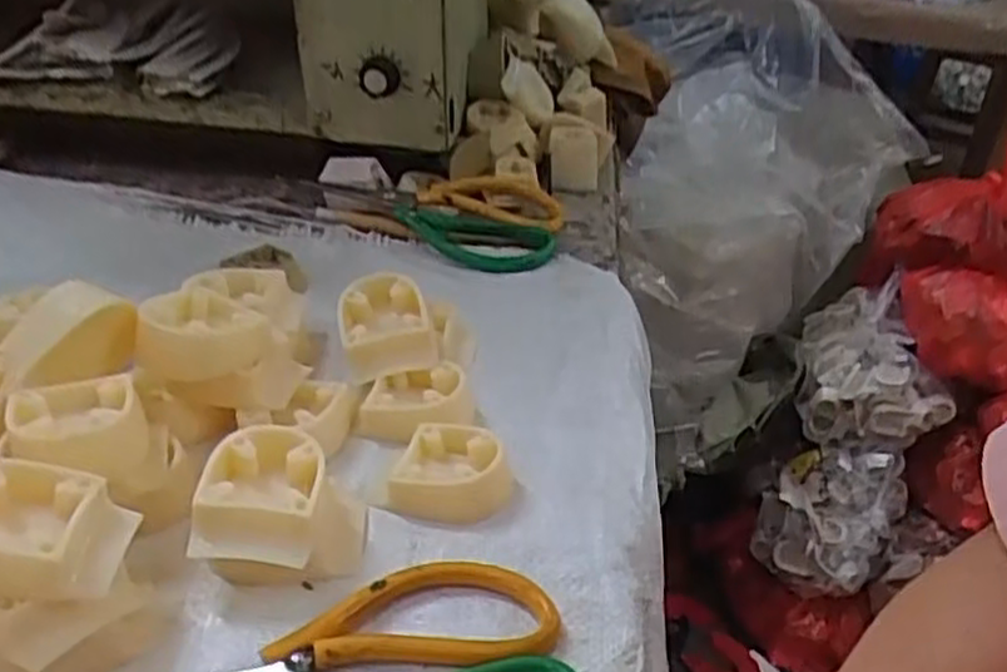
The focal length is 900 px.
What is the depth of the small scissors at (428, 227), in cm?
61.5
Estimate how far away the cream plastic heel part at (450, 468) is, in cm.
41.8
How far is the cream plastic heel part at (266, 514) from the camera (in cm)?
37.2
